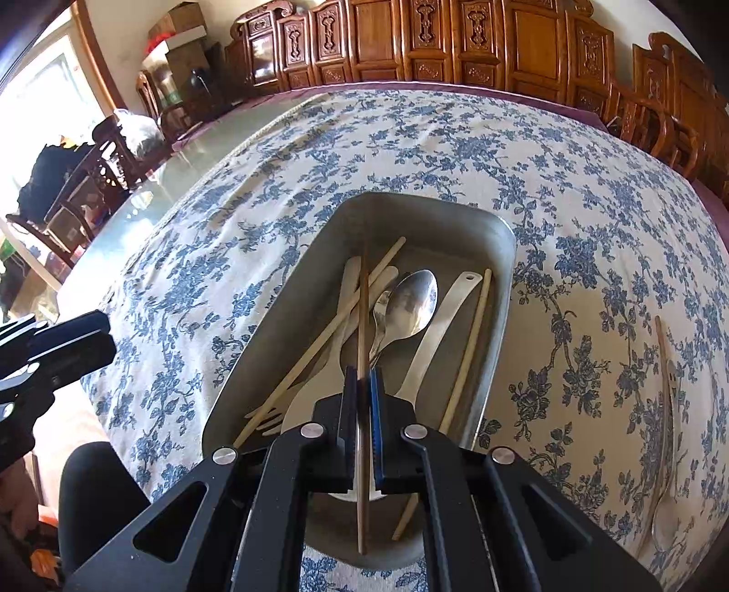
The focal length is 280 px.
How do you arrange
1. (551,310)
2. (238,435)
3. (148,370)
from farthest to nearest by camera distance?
(148,370), (551,310), (238,435)

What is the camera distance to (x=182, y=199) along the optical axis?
1.256 ft

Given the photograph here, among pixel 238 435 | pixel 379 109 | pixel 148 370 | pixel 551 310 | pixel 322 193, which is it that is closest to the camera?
pixel 238 435

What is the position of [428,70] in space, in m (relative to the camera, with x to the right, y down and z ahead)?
(0.280, -1.018, 0.862)

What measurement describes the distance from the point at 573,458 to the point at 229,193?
0.473 m

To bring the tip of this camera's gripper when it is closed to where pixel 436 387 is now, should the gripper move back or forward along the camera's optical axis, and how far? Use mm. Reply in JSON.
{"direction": "forward", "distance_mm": 34}

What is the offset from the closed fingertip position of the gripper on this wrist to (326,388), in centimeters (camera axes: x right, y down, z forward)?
(-2.3, 1.2, 3.3)

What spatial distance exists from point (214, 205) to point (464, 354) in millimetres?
366

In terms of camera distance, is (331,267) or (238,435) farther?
(331,267)

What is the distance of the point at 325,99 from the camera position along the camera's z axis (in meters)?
0.528

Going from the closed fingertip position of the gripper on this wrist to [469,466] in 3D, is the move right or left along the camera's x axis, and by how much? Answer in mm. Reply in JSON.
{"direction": "right", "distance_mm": 30}

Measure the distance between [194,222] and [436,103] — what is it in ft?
1.539

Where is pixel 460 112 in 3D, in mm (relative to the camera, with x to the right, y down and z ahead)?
(173, -345, 387)

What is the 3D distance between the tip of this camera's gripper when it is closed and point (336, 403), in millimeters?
35

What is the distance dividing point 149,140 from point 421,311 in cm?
192.4

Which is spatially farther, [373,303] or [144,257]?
[144,257]

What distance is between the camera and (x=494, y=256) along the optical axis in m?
0.181

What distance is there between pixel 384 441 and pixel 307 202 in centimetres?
27.4

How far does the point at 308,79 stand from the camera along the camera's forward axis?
1.099 m

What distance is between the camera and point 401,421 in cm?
8.8

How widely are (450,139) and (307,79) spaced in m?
1.311

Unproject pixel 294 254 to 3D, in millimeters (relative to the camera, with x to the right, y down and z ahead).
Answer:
(-62, -48, 248)

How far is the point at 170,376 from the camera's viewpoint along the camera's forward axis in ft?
0.662

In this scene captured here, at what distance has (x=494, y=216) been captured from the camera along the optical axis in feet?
0.525

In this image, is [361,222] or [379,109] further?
[379,109]

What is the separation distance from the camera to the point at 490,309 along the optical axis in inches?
7.14

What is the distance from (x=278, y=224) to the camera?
27.6cm
